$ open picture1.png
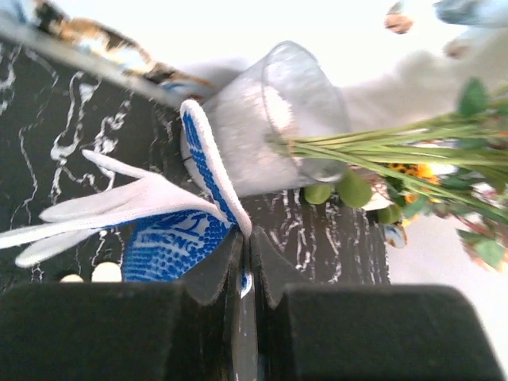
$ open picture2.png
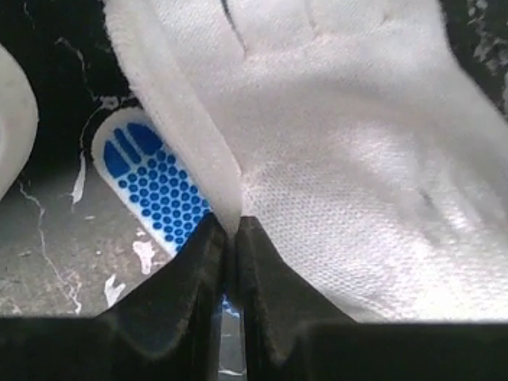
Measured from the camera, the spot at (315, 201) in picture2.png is 163 mm away.
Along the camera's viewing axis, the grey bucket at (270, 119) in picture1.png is 304 mm out.
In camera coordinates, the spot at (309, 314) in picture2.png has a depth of 84 mm.
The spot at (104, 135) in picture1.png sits 345 mm from the camera.
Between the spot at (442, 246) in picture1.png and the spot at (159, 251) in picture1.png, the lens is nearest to the spot at (159, 251) in picture1.png.
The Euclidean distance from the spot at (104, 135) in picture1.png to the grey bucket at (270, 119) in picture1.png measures 187 mm.
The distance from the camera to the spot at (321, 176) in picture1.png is 389 mm.
